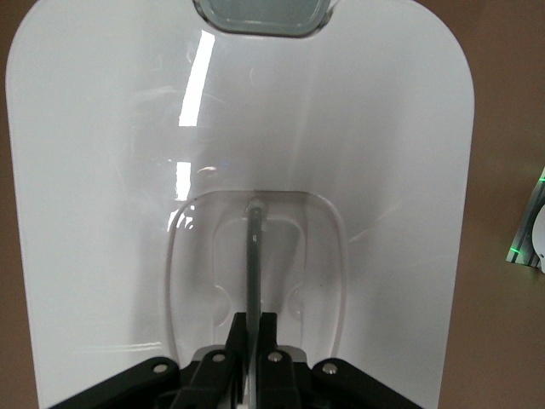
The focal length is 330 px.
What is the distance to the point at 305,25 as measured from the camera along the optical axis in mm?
181

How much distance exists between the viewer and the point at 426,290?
0.701 ft

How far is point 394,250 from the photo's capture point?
8.18 inches

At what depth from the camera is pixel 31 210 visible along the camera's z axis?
171 mm

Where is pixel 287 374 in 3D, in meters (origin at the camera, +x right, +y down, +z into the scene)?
(0.004, 0.054, 0.107)

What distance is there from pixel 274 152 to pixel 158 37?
0.282 ft

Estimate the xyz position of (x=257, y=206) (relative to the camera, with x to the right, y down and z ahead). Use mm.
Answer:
(-10, -1, 193)

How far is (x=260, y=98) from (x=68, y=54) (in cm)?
9.8

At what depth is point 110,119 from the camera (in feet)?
0.58

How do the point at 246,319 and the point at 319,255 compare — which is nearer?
the point at 246,319

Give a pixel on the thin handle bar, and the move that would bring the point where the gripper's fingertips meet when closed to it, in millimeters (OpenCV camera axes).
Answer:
[253,246], offset (-2, -41, 23)

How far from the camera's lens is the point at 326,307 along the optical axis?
20.7 cm

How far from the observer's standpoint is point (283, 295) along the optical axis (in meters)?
0.20

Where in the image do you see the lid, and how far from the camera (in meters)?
(102,214), 0.184 meters

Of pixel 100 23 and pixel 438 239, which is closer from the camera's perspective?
pixel 100 23

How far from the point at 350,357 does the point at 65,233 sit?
0.611 feet

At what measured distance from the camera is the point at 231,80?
0.593ft

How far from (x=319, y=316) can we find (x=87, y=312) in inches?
5.36
